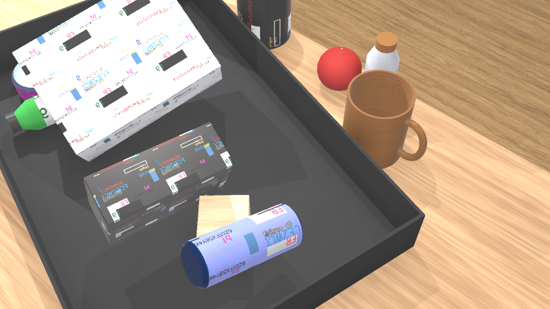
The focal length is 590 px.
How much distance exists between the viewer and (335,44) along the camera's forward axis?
232.3cm

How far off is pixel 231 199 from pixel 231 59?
0.320m

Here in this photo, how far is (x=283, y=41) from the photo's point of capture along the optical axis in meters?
0.976

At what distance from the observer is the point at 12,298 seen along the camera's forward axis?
710mm

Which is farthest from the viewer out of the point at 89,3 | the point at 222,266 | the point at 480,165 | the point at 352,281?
the point at 89,3

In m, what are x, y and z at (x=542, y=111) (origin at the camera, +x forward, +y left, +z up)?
(2.104, -0.954, 0.154)

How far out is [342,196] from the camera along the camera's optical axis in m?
0.796

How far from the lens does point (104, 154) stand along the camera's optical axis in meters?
0.841

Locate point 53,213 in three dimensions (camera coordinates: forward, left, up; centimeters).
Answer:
(78.1, 29.4, -7.8)

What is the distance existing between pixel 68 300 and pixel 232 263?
215 mm

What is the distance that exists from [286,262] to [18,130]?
1.410 feet

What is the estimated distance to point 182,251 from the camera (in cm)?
62.7

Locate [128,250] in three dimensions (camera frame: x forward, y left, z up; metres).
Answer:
(0.746, 0.185, -0.122)

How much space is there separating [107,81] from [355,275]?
41.0 centimetres

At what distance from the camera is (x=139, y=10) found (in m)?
0.808

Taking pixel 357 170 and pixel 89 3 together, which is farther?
pixel 89 3

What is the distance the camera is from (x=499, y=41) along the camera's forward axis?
233.0cm

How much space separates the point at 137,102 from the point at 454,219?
44.9 centimetres

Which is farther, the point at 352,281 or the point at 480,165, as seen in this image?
the point at 480,165

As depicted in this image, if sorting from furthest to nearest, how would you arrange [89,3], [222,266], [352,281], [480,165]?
1. [89,3]
2. [480,165]
3. [352,281]
4. [222,266]

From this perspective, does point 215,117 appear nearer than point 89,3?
Yes

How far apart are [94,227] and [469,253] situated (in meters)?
0.482

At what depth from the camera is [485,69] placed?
2.235 meters
